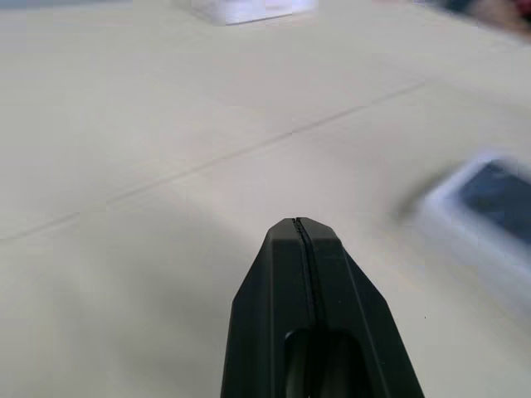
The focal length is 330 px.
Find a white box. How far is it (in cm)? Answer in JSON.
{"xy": [221, 12], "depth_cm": 39.4}
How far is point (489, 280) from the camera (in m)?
0.172
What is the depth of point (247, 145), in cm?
23.5
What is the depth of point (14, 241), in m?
0.163
